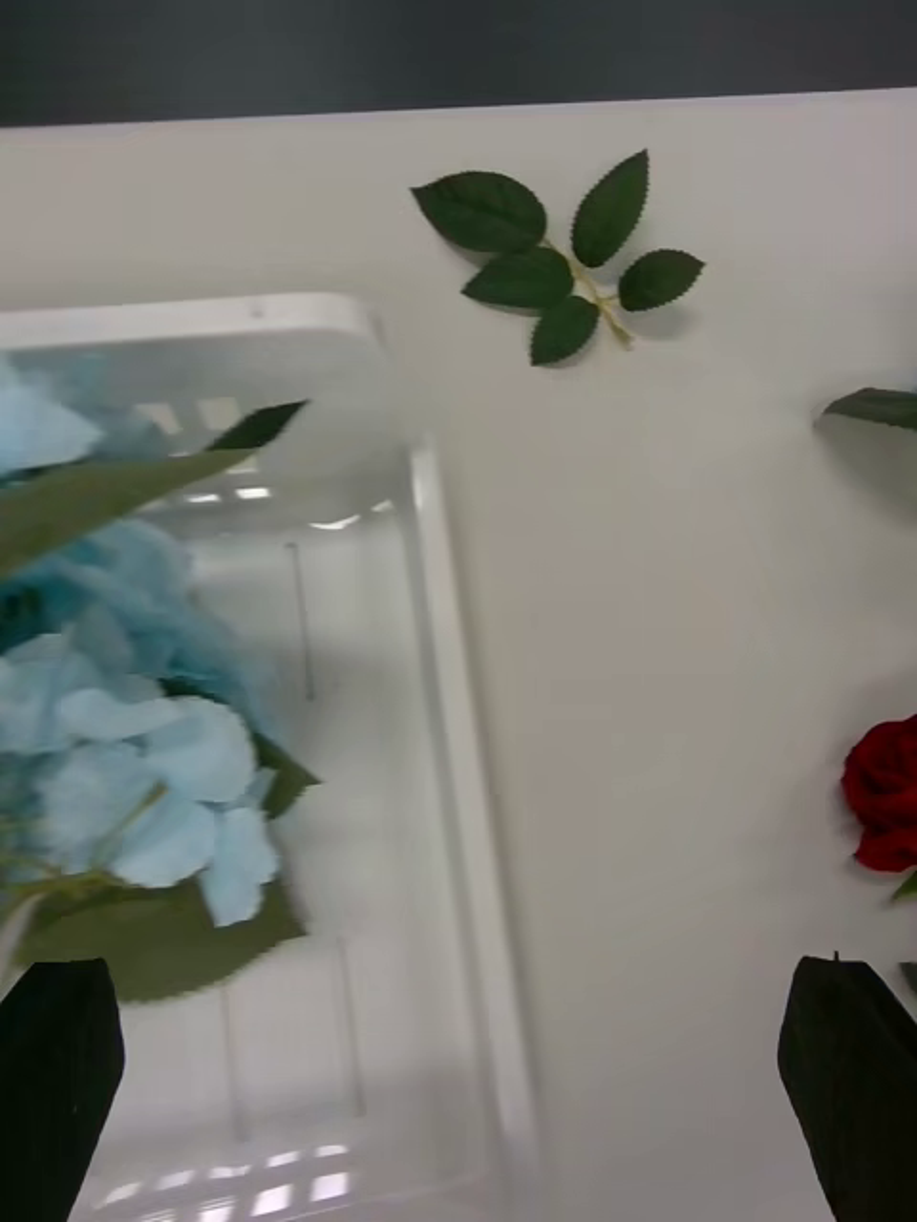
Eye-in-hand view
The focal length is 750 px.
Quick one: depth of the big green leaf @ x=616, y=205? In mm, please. 387 millimeters
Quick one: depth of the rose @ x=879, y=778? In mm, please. 353 millimeters
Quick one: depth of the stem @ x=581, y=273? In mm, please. 405 millimeters
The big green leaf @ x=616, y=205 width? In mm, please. 29 millimeters
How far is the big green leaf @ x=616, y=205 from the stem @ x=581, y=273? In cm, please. 3.7 centimeters
